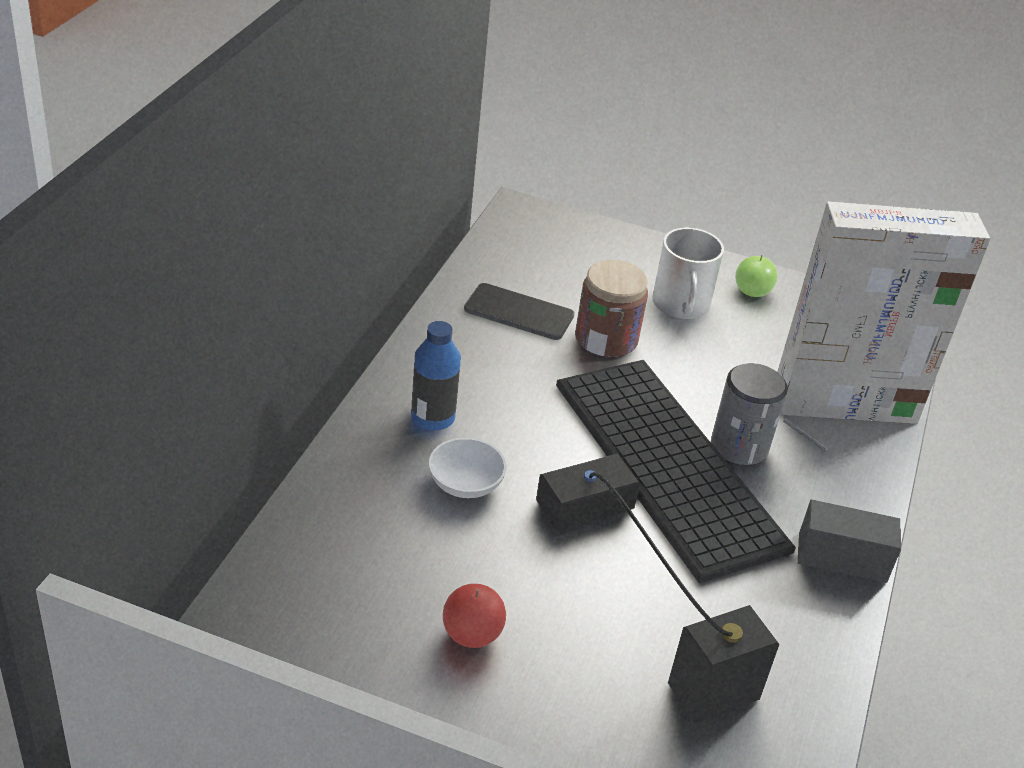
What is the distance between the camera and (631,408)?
5.584 ft

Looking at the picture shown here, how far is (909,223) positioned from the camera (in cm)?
157.8

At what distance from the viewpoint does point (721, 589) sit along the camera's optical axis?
150.7 cm

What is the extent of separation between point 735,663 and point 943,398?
5.470 ft

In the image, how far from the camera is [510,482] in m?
1.60

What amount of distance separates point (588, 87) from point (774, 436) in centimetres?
218.9

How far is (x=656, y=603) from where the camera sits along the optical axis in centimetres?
148.2

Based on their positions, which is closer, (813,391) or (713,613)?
(713,613)

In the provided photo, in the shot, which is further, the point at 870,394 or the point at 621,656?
the point at 870,394

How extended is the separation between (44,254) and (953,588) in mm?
1840

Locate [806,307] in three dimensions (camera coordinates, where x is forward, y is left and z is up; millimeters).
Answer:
(1655, -362, 94)

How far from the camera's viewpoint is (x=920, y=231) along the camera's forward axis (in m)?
1.57

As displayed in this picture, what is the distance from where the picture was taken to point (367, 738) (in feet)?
3.54

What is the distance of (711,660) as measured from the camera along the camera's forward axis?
1.31m

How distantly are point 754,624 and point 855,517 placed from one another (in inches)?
9.87

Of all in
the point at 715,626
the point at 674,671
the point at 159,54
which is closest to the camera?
the point at 715,626

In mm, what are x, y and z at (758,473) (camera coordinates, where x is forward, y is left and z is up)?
(1658, -303, -110)
